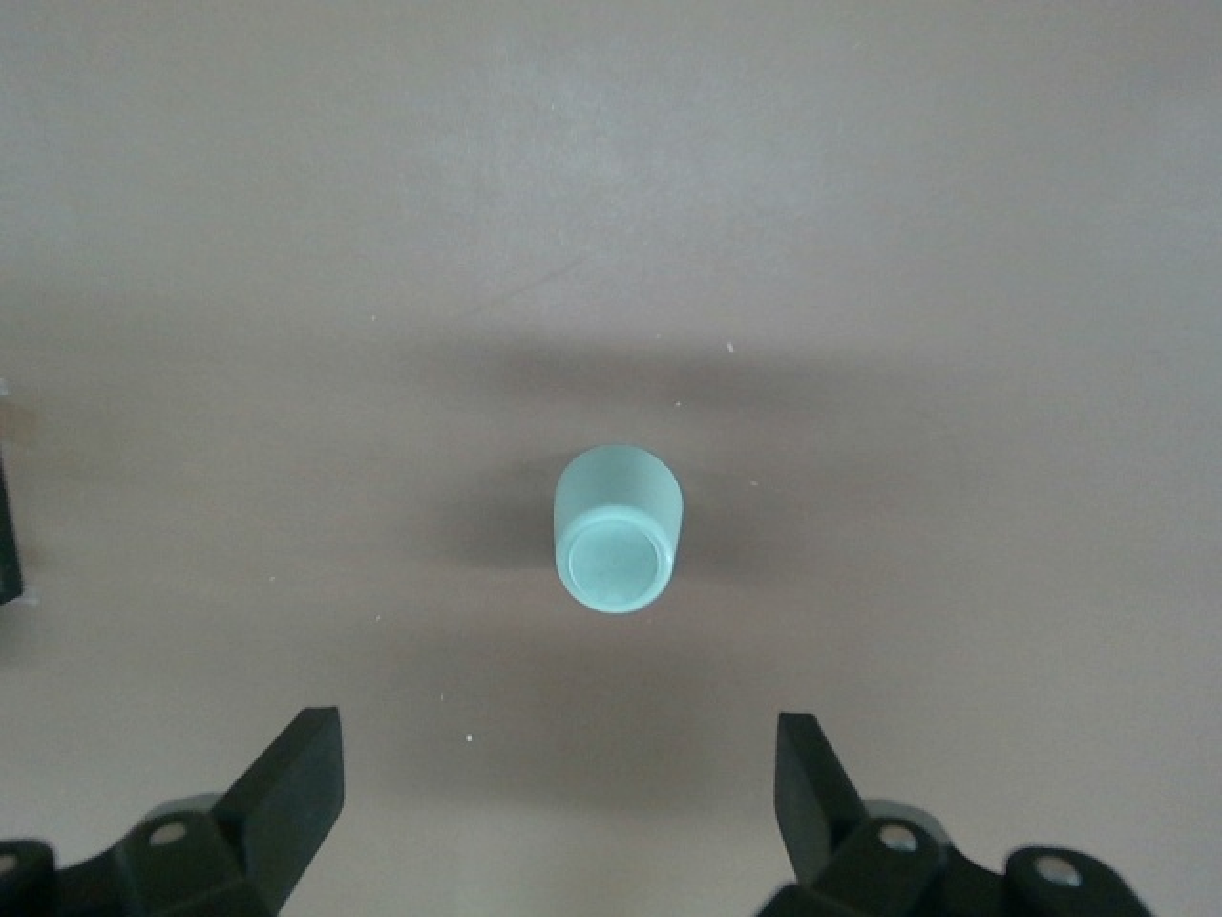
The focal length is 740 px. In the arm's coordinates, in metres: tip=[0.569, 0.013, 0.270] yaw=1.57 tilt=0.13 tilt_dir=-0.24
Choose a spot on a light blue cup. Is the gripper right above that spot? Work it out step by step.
Light blue cup: at (617, 516)
Going straight down, the gripper lands at: (604, 466)
Gap right in the image ≈ 0.007 m
Gap up in the image ≈ -0.011 m
Image right, in the arm's axes = (cos(yaw), sin(yaw)) = (cos(1.57), sin(1.57)) = (0.001, 1.000)
Image up, in the arm's axes = (-sin(yaw), cos(yaw)) = (-1.000, 0.001)
Move = gap right * image right + gap up * image up = 0.007 * (0.001, 1.000) + (-0.011) * (-1.000, 0.001) = (0.011, 0.007) m
Target = tip + move = (0.569, 0.013) + (0.011, 0.007) = (0.580, 0.020) m
Distance to move = sqrt(0.011^2 + 0.007^2) = 0.013 m
Lined up (within 0.02 m)? 0.013 < 0.02, so yes
